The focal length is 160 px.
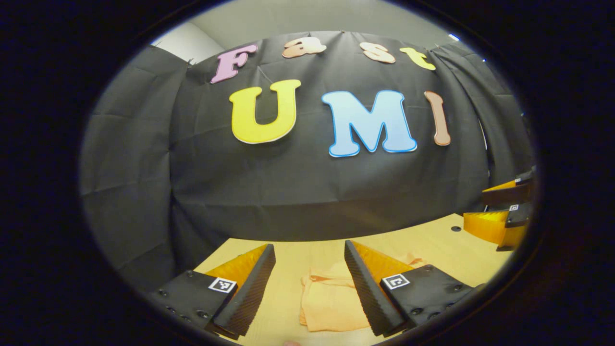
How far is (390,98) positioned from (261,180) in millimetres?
672

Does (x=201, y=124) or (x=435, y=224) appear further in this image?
(x=201, y=124)

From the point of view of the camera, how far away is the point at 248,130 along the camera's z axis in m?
0.589

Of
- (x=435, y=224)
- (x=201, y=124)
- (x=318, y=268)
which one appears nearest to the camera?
(x=318, y=268)

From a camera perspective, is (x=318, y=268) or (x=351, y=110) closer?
(x=318, y=268)

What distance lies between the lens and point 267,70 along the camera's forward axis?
55.3 centimetres

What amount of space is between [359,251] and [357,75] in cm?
70.7

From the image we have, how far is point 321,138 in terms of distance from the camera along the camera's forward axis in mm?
565

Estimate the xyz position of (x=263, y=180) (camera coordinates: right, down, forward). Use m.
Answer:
(-0.182, 0.018, 0.604)

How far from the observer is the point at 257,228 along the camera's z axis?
2.056 ft

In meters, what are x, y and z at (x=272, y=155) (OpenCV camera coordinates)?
(-0.139, -0.094, 0.590)

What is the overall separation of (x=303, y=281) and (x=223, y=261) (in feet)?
1.032

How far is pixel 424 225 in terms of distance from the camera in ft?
1.733

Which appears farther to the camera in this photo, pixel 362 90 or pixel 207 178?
pixel 207 178

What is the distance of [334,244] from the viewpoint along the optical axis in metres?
0.543

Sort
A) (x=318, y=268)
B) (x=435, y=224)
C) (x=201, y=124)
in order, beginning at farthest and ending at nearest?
(x=201, y=124)
(x=435, y=224)
(x=318, y=268)

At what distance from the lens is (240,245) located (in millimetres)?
561

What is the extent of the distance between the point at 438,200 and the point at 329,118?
2.186 feet

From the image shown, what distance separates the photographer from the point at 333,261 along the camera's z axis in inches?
17.16

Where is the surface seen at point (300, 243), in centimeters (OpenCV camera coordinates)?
(-3.2, 31.1, 57.4)

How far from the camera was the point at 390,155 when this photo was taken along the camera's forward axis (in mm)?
535

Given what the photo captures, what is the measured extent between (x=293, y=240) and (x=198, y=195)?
0.547m

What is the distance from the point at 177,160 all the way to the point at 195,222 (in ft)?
1.391
